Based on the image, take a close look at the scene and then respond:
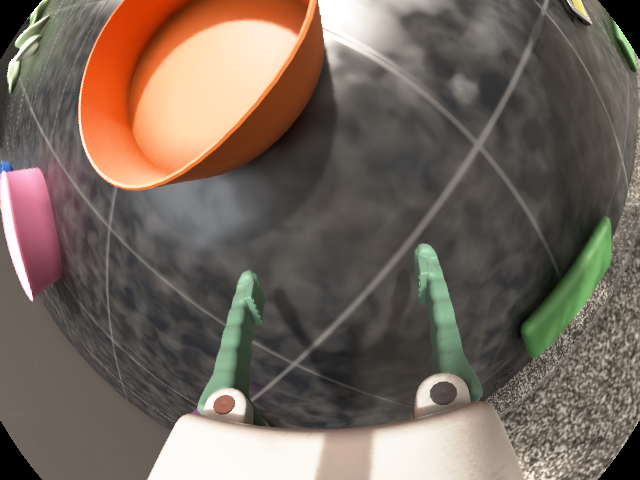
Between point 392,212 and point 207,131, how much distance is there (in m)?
0.204

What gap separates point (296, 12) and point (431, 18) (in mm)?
144

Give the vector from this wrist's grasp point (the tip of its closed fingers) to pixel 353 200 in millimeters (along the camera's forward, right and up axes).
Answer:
(31, 19, 66)

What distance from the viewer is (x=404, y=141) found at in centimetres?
18.2

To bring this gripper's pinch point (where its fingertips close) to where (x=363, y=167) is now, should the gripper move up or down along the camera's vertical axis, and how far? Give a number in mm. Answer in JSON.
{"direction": "up", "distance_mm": 95}

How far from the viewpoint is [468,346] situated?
258mm

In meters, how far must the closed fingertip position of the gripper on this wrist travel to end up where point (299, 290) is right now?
0.080

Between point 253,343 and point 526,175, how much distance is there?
41.8 cm

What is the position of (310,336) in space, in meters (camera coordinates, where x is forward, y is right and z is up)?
(0.262, -0.012, -0.122)

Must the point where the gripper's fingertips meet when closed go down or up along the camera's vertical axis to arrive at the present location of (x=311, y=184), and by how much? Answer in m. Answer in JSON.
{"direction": "up", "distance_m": 0.081}

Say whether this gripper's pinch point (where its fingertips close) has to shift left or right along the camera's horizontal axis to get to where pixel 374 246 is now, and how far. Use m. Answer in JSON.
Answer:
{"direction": "right", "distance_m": 0.042}

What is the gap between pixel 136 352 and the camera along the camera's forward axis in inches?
13.45

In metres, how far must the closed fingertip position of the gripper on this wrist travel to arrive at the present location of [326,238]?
0.054

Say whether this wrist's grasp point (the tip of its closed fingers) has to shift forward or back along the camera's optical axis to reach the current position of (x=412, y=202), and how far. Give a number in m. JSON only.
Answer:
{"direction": "forward", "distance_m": 0.026}

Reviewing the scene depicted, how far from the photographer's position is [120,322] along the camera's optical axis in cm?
31.2

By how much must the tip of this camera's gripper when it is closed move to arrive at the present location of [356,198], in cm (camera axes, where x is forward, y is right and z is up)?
(3.0, 2.1, 6.8)

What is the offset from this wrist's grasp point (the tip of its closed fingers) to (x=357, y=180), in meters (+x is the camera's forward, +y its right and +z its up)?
(0.024, 0.022, 0.084)

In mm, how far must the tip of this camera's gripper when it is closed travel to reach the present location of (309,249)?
58

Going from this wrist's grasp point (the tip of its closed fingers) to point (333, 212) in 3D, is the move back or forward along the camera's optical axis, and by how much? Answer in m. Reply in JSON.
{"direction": "forward", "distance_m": 0.036}

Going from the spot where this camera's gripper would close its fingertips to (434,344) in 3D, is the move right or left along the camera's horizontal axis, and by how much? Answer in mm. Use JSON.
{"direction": "right", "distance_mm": 38}
